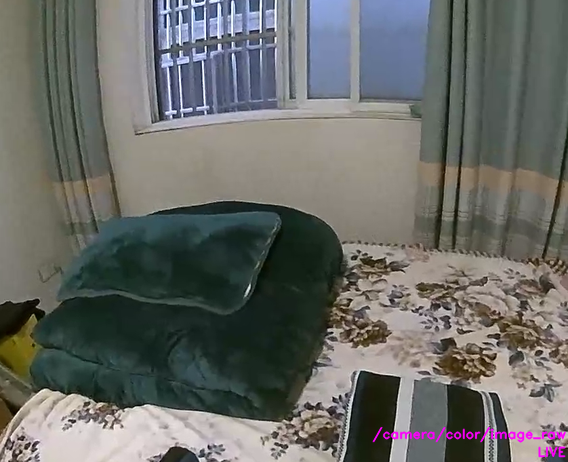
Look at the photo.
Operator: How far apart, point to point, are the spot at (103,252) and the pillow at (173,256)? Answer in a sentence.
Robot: The real-world distance between the spot at (103,252) and the pillow at (173,256) is approximately 25.1 centimeters.
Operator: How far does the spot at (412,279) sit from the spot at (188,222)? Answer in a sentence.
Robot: As the crow flies, the spot at (188,222) to the spot at (412,279) is 68.5 centimeters.
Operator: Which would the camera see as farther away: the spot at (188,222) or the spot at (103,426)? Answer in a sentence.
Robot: In this photo, of the spot at (188,222) and the spot at (103,426), the more distant one is the spot at (188,222).
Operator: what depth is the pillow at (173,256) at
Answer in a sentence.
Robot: Measured from the camera, the pillow at (173,256) is 105.2 centimeters away.
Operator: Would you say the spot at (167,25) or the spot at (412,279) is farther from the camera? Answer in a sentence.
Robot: Ranking the spot at (167,25) and the spot at (412,279) by depth, the farther comes out as the spot at (167,25).
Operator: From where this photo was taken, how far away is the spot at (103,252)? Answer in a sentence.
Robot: The camera sees the spot at (103,252) at a depth of 112.8 centimeters.
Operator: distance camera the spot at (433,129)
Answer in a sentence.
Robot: The spot at (433,129) is at a depth of 133.3 centimeters.
